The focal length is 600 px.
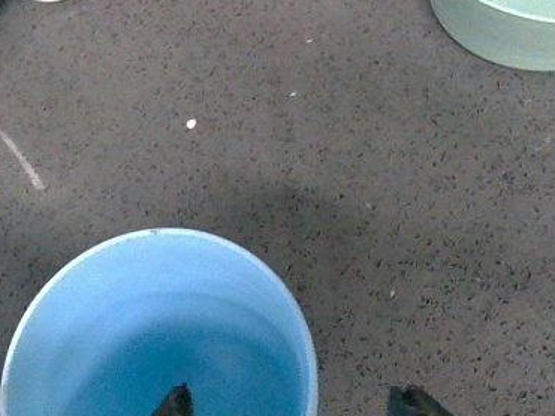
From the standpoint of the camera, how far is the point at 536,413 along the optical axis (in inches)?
8.60

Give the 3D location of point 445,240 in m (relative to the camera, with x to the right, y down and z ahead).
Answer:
(0.067, 0.014, 0.248)

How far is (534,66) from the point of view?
26.4cm

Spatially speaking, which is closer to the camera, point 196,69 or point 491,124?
point 491,124

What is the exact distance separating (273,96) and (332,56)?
0.03m

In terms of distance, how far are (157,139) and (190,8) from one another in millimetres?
75

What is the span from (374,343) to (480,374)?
4.0 centimetres

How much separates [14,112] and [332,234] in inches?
6.72

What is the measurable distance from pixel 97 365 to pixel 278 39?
181 millimetres

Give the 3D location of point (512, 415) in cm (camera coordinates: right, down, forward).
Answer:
(8.6, 7.6, 21.9)

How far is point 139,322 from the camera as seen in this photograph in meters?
0.19

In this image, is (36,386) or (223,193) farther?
(223,193)

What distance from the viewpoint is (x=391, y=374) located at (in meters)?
0.23

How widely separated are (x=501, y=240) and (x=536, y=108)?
62 millimetres

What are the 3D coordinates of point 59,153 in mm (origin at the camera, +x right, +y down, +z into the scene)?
(-105, -26, 281)

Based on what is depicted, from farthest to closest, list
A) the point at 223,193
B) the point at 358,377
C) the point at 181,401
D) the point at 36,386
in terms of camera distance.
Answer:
the point at 223,193, the point at 358,377, the point at 36,386, the point at 181,401

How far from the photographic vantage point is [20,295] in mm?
253

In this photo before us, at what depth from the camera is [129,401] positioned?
19.7cm

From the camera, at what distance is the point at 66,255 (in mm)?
259

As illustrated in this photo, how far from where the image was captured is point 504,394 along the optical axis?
0.22 metres

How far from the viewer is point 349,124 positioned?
0.895 ft

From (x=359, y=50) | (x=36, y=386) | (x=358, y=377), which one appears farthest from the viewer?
(x=359, y=50)

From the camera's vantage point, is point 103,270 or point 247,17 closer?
point 103,270
